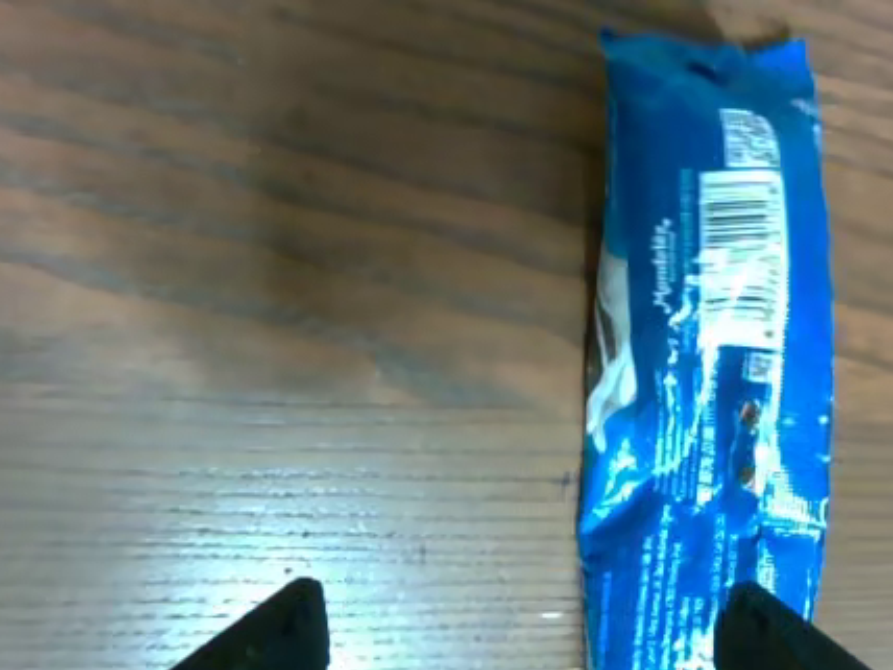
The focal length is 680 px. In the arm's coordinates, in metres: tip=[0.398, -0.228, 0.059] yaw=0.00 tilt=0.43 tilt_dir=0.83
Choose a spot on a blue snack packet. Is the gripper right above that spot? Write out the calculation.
Blue snack packet: at (702, 399)
Spot straight below the gripper: (430, 480)
Offset right in the image ≈ 0.050 m
Offset up in the image ≈ 0.023 m
Image right, in the arm's axes = (cos(yaw), sin(yaw)) = (cos(0.00), sin(0.00)) = (1.000, 0.000)
Image up, in the arm's axes = (-sin(yaw), cos(yaw)) = (0.000, 1.000)
Move = offset right · image right + offset up · image up = 0.050 · (1.000, 0.000) + 0.023 · (0.000, 1.000) = (0.050, 0.023) m
Target = tip + move = (0.398, -0.228) + (0.050, 0.023) = (0.448, -0.205) m
Length of the move = √(0.050² + 0.023²) = 0.055 m
Lined up (within 0.02 m)? 0.055 ≥ 0.02, so no
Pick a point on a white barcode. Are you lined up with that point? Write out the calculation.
White barcode: at (745, 205)
Spot straight below the gripper: (430, 480)
Offset right in the image ≈ 0.054 m
Offset up in the image ≈ 0.061 m
Image right, in the arm's axes = (cos(yaw), sin(yaw)) = (cos(0.00), sin(0.00)) = (1.000, 0.000)
Image up, in the arm's axes = (-sin(yaw), cos(yaw)) = (0.000, 1.000)
Move = offset right · image right + offset up · image up = 0.054 · (1.000, 0.000) + 0.061 · (0.000, 1.000) = (0.054, 0.061) m
Target = tip + move = (0.398, -0.228) + (0.054, 0.061) = (0.452, -0.167) m
Length of the move = √(0.054² + 0.061²) = 0.081 m
Lined up (within 0.02 m)? 0.081 ≥ 0.02, so no
